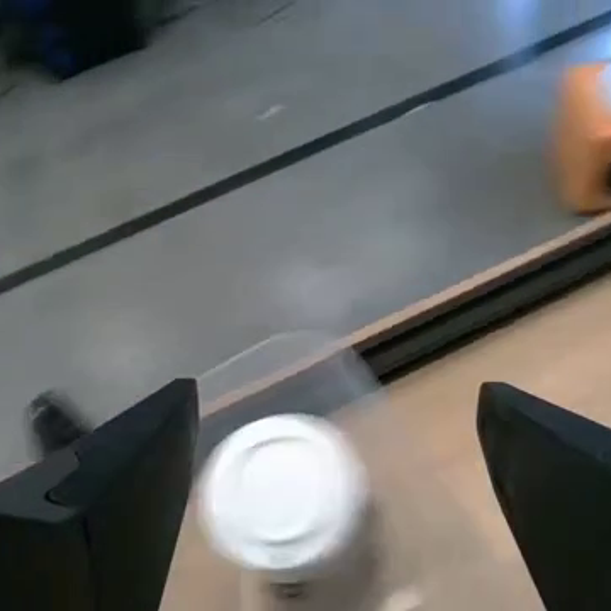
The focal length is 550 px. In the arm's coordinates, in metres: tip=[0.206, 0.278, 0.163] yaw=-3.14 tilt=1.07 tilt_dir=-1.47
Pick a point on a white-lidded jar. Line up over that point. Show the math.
White-lidded jar: at (282, 493)
Where the gripper would land: (347, 509)
Offset right in the picture ≈ -0.017 m
Offset up in the picture ≈ 0.005 m
Picture right, in the arm's axes = (cos(yaw), sin(yaw)) = (cos(-3.14), sin(-3.14)) = (-1.000, -0.002)
Picture up, in the arm's axes = (-sin(yaw), cos(yaw)) = (0.002, -1.000)
Move = offset right × picture right + offset up × picture up = -0.017 × (-1.000, -0.002) + 0.005 × (0.002, -1.000) = (0.017, -0.005) m
New position = tip + move = (0.206, 0.278) + (0.017, -0.005) = (0.223, 0.273) m
Length of the move = √(0.017² + (-0.005)²) = 0.018 m
Already lined up (within 0.02 m)? 0.018 < 0.02, so yes
